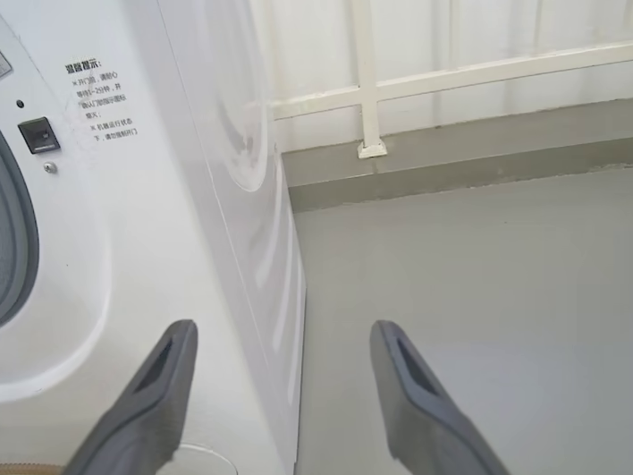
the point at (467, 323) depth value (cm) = 69.0
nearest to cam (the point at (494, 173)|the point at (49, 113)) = point at (49, 113)
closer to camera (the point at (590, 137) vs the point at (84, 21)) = point at (84, 21)
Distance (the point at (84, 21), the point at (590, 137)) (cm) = 104.9
